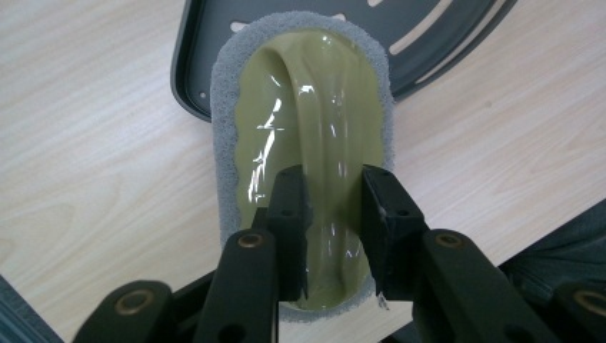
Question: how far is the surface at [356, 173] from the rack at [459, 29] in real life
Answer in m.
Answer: 0.224 meters.

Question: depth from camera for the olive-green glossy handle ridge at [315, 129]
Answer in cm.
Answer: 9.5 centimeters.

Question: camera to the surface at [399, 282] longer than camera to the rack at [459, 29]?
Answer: No.

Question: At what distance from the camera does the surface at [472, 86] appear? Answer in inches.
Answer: 10.6 inches.

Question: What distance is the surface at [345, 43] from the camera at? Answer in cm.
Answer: 9.8 centimeters.

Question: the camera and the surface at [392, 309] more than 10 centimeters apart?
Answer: Yes.

